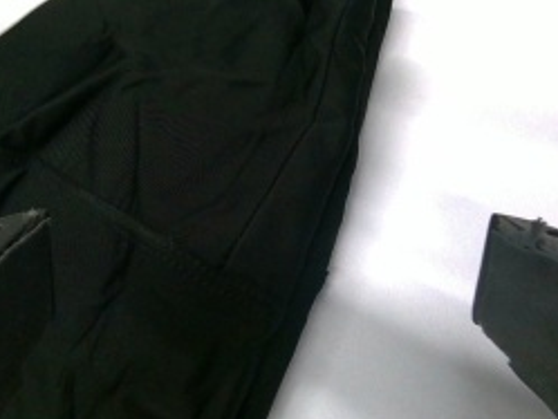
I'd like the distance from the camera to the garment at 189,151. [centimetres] About 14.0 cm from the camera.
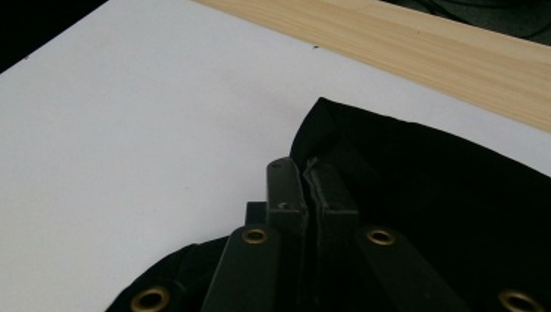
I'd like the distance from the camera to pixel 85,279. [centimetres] About 15.0 cm from the camera.
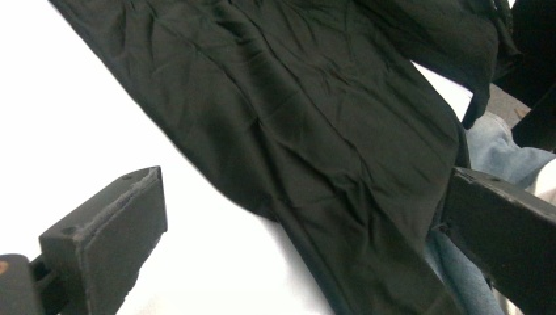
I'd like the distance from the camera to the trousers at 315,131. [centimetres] About 15.6 cm from the camera.
